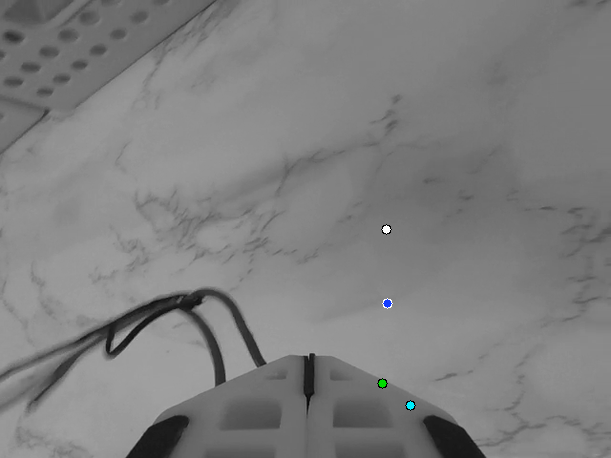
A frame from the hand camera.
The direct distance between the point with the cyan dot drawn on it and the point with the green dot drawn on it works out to 1 centimeter.
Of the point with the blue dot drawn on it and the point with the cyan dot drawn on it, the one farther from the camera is the point with the blue dot drawn on it.
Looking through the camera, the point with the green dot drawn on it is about 8 centimeters away.
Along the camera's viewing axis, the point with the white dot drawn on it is 15 centimeters out.
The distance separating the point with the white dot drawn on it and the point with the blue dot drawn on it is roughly 3 centimeters.
